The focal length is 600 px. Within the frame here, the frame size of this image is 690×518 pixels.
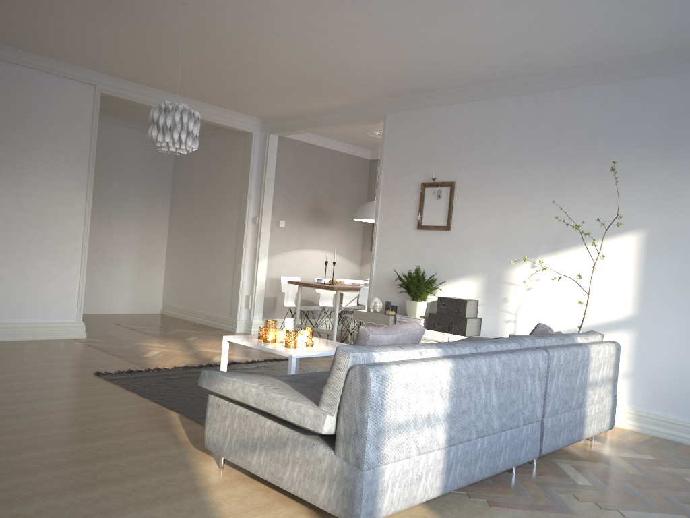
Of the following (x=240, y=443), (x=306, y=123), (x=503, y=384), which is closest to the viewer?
(x=240, y=443)

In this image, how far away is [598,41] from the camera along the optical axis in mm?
4250

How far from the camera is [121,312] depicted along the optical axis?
8.74m

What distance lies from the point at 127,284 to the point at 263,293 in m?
2.30

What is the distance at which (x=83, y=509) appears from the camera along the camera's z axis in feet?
7.84

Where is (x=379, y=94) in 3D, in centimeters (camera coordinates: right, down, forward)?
(35, -177, 608)

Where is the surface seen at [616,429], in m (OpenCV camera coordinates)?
(2.02, 1.20, 4.44)

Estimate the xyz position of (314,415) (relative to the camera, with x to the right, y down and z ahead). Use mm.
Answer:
(-121, 582, 2362)

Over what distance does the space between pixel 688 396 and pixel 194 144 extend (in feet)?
12.9

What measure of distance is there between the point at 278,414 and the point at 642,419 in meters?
3.18

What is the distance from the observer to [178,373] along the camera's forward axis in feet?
16.4

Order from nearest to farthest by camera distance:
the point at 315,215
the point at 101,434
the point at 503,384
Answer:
the point at 503,384
the point at 101,434
the point at 315,215

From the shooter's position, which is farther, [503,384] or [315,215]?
[315,215]

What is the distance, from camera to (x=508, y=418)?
2997 mm

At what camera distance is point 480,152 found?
553cm

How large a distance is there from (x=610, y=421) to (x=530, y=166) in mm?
2249

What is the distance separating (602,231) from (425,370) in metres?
2.92

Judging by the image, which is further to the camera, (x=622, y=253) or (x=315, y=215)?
(x=315, y=215)

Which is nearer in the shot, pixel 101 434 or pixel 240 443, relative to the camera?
pixel 240 443

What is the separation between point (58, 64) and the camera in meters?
5.94

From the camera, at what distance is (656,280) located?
4429 mm

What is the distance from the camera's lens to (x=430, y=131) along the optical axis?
595 centimetres

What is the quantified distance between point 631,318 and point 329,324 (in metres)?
5.07
